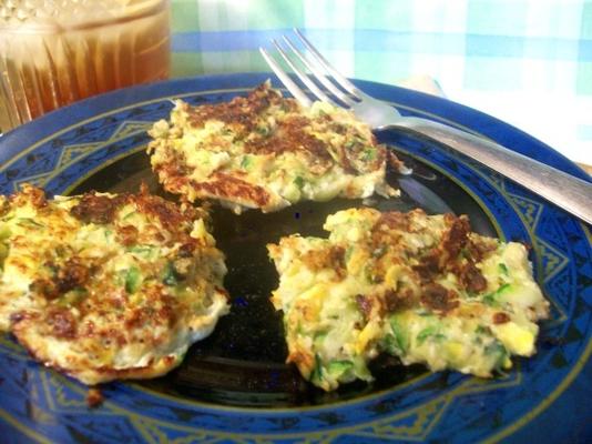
- the vegetable fritter seen at (405, 296) span: 80 millimeters
